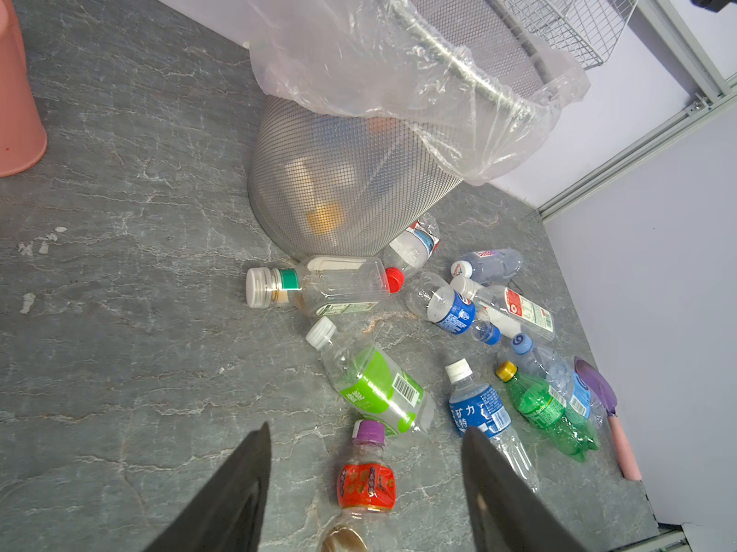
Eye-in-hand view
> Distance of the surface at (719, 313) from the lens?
roughly 63.7 centimetres
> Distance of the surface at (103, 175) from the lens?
roughly 31.9 centimetres
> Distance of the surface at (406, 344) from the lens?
roughly 44.7 centimetres
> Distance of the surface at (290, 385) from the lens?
roughly 33.5 centimetres
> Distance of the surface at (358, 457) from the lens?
roughly 31.0 centimetres
